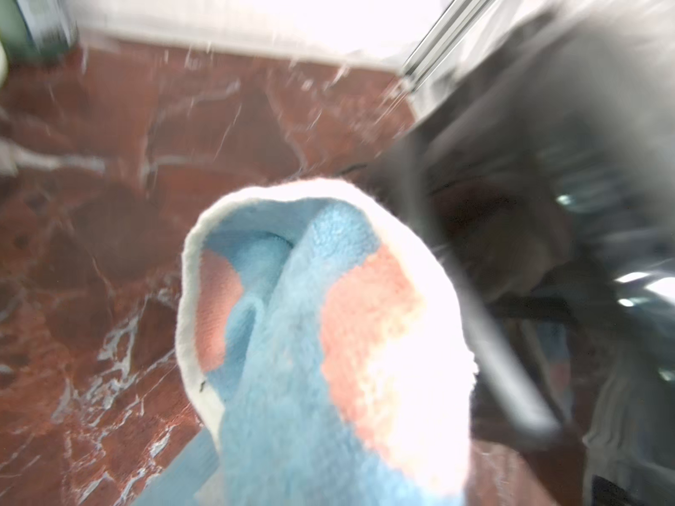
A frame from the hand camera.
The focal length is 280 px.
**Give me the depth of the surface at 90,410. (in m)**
~0.179 m

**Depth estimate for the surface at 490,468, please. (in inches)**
~12.4 in

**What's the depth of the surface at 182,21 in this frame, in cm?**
~29.3 cm

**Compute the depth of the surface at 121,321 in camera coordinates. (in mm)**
~198 mm

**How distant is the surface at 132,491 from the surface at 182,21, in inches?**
~14.9 in

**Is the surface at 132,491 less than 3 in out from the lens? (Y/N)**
N

